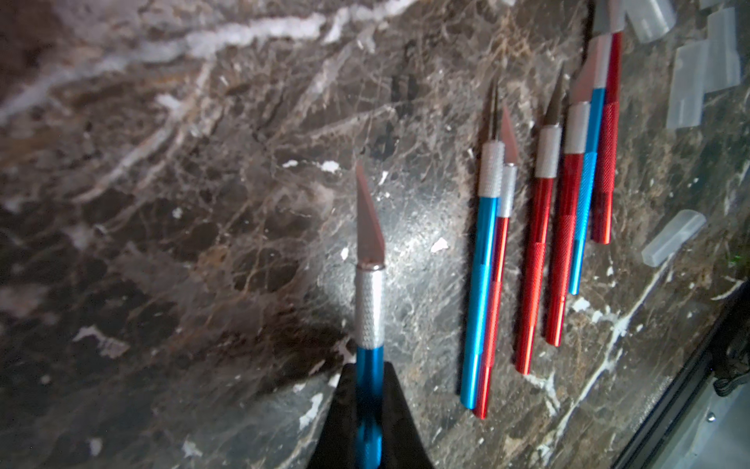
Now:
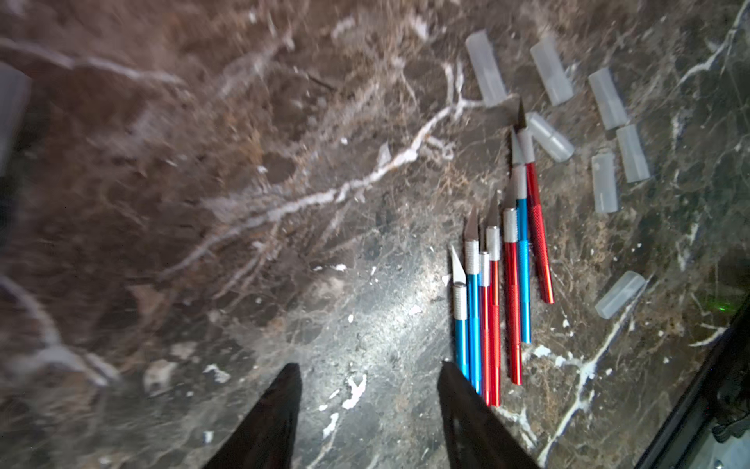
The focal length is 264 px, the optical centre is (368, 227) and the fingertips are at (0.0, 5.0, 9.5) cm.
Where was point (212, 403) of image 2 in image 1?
[96, 393]
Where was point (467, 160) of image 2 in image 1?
[534, 13]
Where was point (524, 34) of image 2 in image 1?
out of view
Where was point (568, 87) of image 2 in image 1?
out of view
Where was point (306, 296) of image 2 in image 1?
[270, 211]
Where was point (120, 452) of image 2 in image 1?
out of view
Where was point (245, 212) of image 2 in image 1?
[137, 27]
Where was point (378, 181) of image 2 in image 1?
[399, 19]
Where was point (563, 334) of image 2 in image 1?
[605, 284]
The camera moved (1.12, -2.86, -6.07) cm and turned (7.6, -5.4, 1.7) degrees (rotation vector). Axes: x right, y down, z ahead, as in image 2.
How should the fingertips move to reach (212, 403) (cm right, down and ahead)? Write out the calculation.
In image 1: (96, 393)
Lens distortion: small
With the camera's turn undone = (96, 393) rotated by (-7.6, 5.4, -1.7) degrees = (126, 436)
Shift in x = 126 - 212 = -86 px
Pixels from centre = 126 - 368 = -242 px
Depth = (focal length · move right - pixels from centre · move ahead) / shift = (264 · 1.12 - (-242) · (-6.07)) / (-86) = (295.68 - 1468.94) / (-86) = -1173.26 / (-86) = 13.6 cm
Right of the camera ≈ -8.0 cm
Down from the camera ≈ 8.5 cm
From the fingertips = (right, down, depth) - fingertips = (-8.0, 8.5, 13.6) - (0.0, 5.0, 9.5) = (-8.0, 3.5, 4.1) cm
Would the fingertips close on that exact spot? no
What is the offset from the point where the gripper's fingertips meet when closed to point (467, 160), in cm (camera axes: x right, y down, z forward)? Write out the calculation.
In image 1: (534, 13)
Lens distortion: small
With the camera's turn undone = (534, 13) rotated by (-7.6, 5.4, -1.7) degrees = (547, 50)
Shift in y = 50 - 160 = -110 px
Pixels from centre = 50 - 227 = -177 px
Depth = (focal length · move down - pixels from centre · move ahead) / shift = (264 · (-2.86) - (-177) · (-6.07)) / (-110) = (-755.04 - 1074.39) / (-110) = -1829.43 / (-110) = 16.6 cm
Right of the camera ≈ 6.3 cm
Down from the camera ≈ -4.0 cm
From the fingertips = (right, down, depth) - fingertips = (6.3, -4.0, 16.6) - (0.0, 5.0, 9.5) = (6.3, -9.0, 7.1) cm
Would the fingertips close on that exact spot? no
